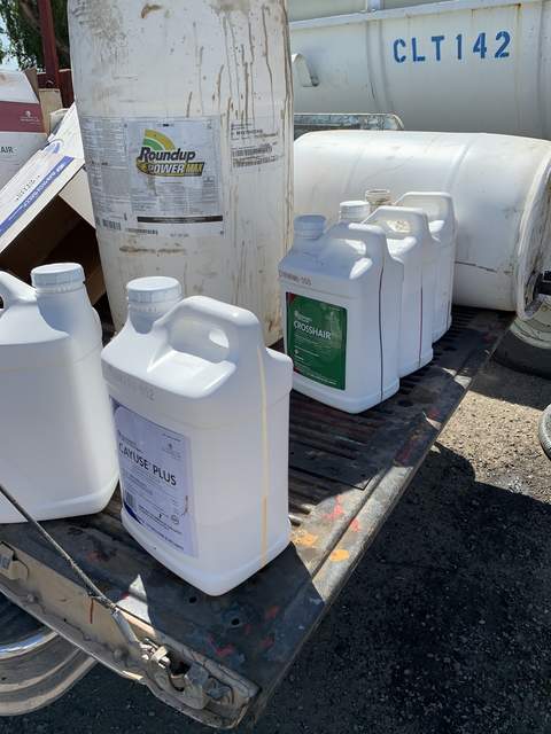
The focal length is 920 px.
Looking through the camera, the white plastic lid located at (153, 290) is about 101.2 centimeters away.
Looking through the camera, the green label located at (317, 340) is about 137.3 centimeters away.
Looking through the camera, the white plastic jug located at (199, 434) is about 94.1 centimeters away.
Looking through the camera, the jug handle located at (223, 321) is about 94.4 centimeters away.
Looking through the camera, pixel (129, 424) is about 102.6 centimeters away.
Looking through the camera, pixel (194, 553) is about 99.9 centimeters away.
